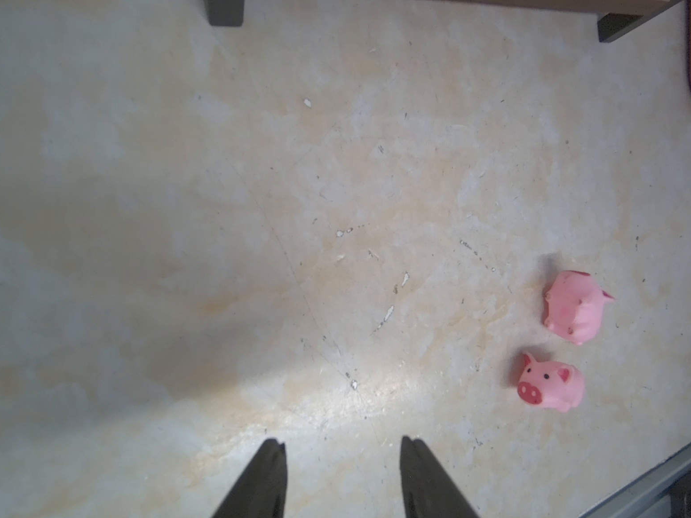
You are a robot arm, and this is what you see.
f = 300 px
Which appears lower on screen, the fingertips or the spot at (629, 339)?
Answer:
the fingertips
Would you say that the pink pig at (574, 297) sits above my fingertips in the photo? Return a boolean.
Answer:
true
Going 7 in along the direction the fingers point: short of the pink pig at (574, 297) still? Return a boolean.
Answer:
false
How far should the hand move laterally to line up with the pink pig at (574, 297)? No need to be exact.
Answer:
right: 6 in
